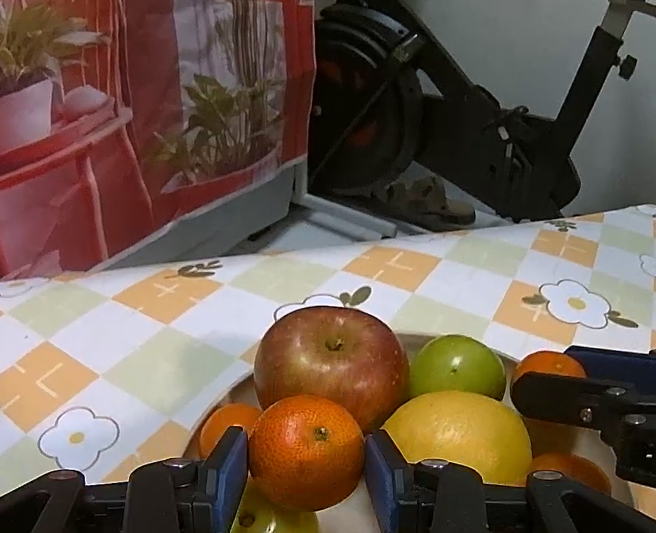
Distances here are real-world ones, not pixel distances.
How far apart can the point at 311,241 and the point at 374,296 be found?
0.995 meters

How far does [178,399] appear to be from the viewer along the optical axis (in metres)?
0.259

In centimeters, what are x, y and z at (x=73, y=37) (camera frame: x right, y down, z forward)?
(-37.2, -35.2, 65.8)

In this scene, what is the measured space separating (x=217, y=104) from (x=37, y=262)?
456mm

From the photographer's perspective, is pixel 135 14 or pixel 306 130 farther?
pixel 306 130

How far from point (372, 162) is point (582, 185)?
1.923ft

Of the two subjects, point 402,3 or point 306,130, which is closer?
point 402,3

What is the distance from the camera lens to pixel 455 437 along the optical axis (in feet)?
0.575

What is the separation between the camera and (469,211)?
1.363m

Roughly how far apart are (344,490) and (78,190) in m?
0.770

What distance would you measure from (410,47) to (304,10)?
250 mm

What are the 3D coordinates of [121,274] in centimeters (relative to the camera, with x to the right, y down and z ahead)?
(-15.2, 0.4, 36.4)

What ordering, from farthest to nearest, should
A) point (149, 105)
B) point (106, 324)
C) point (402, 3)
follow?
point (402, 3) → point (149, 105) → point (106, 324)

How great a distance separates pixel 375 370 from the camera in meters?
0.204

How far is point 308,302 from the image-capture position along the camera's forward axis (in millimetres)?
334

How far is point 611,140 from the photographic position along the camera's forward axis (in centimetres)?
120.8

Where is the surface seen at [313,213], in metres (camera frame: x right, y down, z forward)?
(-0.037, -0.141, 1.387)

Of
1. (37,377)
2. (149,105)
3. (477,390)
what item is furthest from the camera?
(149,105)

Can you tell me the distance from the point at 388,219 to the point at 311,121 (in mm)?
324

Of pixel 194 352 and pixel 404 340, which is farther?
pixel 194 352

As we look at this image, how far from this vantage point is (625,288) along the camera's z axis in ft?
1.185

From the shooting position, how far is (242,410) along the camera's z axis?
0.676 ft

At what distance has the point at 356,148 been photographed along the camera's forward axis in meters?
1.316
